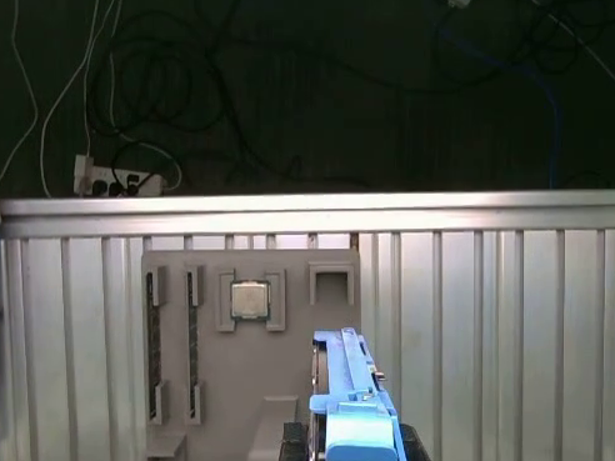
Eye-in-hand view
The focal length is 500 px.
How much distance separates the camera from the grey fixture plate @ (x=180, y=362) in cm? 47.0 centimeters.
Distance from camera to pixel (x=500, y=35) minus distance to the disk @ (x=348, y=379): what is it in cm? 113.3 centimeters.
In this picture, how far from the camera is the square chip @ (x=250, y=301) in cm? 45.7 centimeters.
dist pixel (x=390, y=345) to the grey fixture plate @ (x=180, y=362) in cm? 20.2 centimeters.
is pixel (x=128, y=315) further away than 20 centimeters from cam Yes.
Estimate how far the square chip @ (x=250, y=301) lies from the disk @ (x=348, y=379) in the physical scene. In cm, please. 29.5 centimeters.
What's the depth of pixel (x=546, y=309) in this frame in cm? 47.0 centimeters.
Depth of pixel (x=596, y=223) from the viewer in cm? 46.8 centimeters.
